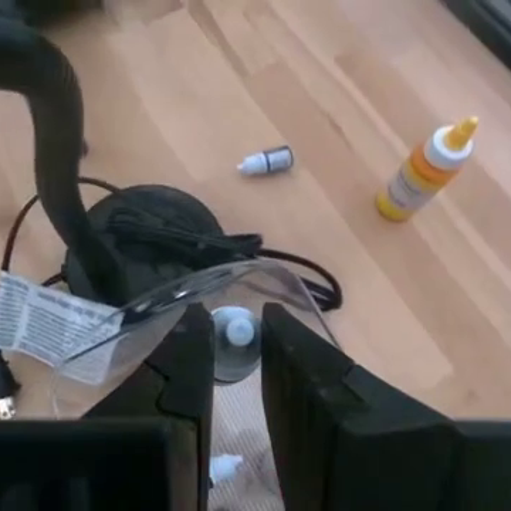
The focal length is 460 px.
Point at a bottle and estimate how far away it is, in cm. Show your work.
Pixel: (439, 156)
Opposite edges: (414, 150), (446, 182)
Size in pixels = √((446 − 414)² + (182 − 150)²) = 45 px
True size ≈ 3.2 cm
Distance from the camera = focal length × true size / size in pixels = 460 × 3.2 / 45 = 32.7 cm
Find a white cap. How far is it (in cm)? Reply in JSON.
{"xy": [223, 463], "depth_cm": 30.9}
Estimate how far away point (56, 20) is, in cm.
47.3
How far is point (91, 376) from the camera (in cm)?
32.7
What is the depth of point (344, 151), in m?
0.417
